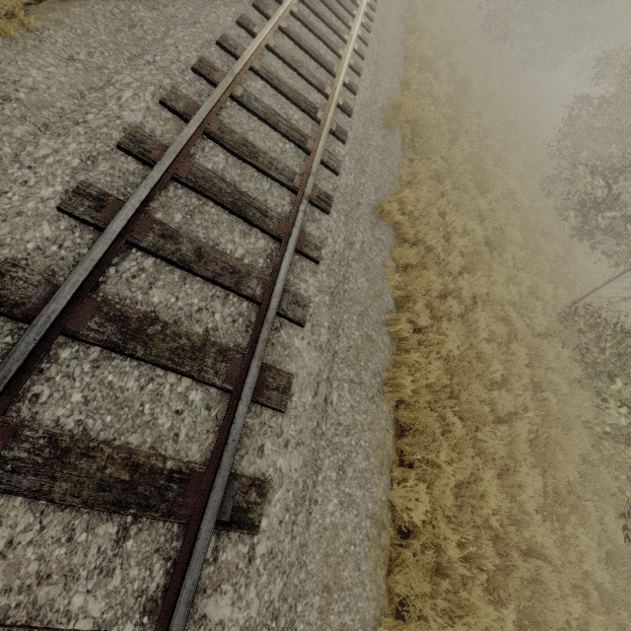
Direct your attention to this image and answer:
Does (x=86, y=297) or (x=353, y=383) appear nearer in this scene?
(x=86, y=297)

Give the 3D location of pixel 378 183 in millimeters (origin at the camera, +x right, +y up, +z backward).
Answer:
(1232, 2591, -6211)

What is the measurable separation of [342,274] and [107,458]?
3.36 meters

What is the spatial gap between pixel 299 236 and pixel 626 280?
2118cm

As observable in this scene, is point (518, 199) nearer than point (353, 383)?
No

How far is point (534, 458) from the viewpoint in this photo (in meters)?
5.60

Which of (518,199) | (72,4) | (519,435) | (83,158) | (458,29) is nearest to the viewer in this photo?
(83,158)

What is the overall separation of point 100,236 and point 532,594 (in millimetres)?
7053

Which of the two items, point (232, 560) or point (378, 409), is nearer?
point (232, 560)

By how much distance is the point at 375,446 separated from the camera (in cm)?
378

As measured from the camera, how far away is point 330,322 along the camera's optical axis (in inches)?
157

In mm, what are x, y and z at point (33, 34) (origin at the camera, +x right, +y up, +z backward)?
(-3088, 3077, -3449)

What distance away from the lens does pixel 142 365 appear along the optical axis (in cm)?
260

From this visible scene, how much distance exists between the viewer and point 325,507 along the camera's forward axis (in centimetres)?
313

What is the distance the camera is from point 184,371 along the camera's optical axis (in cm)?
270

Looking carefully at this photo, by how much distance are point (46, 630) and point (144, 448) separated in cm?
101

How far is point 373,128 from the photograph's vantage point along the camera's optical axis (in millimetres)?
7066

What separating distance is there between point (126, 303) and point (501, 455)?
5.62m

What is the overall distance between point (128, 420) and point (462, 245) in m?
7.99

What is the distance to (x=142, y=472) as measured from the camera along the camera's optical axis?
2275 mm

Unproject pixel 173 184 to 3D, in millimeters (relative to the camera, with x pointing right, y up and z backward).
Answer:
(-1552, 1423, -3438)

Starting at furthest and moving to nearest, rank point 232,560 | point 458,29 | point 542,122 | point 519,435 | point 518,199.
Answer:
point 542,122 > point 458,29 > point 518,199 > point 519,435 > point 232,560

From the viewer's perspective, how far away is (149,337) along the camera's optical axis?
2.65 m
